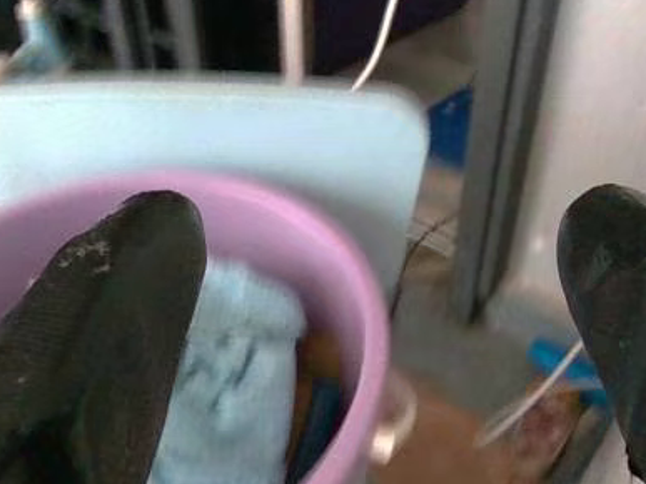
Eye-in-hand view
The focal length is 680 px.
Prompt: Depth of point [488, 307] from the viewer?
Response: About 1005 mm.

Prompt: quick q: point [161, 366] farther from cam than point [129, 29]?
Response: No.

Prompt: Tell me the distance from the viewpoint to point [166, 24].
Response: About 1268 mm.

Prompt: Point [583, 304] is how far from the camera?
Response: About 96 mm.

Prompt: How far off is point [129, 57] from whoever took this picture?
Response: About 1301 mm.

